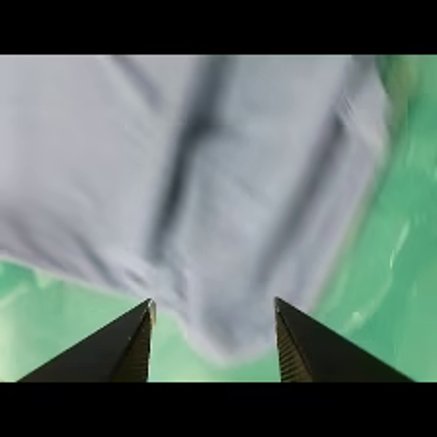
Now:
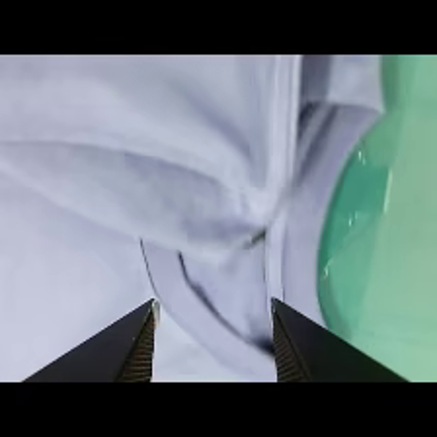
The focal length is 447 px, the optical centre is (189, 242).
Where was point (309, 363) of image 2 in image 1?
on the gripper
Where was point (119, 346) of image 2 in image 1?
on the gripper
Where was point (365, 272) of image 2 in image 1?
out of view
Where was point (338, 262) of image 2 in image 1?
out of view
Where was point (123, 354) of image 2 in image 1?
on the gripper
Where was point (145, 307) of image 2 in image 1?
on the gripper
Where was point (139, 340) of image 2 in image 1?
on the gripper
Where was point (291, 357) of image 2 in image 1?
on the gripper
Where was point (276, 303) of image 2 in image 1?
on the gripper
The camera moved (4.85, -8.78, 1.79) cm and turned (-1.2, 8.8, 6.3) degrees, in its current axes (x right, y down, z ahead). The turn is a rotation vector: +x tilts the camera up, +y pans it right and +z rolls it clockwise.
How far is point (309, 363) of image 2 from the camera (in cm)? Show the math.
Same point in image 1: it moves with the camera, so can't triangulate
Depth by eye ≈ 11.8 cm
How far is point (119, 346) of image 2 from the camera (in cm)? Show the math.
Same point in image 1: it moves with the camera, so can't triangulate
Depth by eye ≈ 12.5 cm
